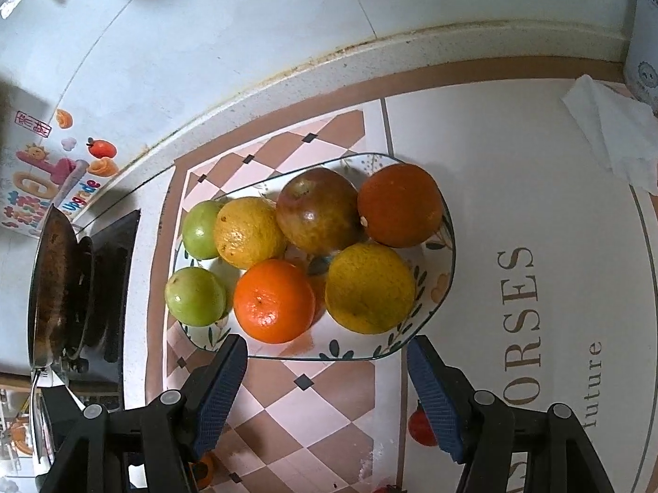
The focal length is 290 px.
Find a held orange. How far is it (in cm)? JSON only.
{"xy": [206, 470], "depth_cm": 21.2}
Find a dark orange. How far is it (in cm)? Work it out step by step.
Location: (399, 212)
Edges: (382, 168), (419, 244)
Span in pixels = sqrt((419 - 382)**2 + (244 - 168)**2) = 85 px
Real span ~ 5.0 cm
Distance = focal length * real span / span in pixels = 290 * 5.0 / 85 = 17.1 cm
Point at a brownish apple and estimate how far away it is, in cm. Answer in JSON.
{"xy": [317, 216], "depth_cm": 18.2}
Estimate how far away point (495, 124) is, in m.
0.200
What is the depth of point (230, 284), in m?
0.271
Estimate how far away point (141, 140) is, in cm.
35.2
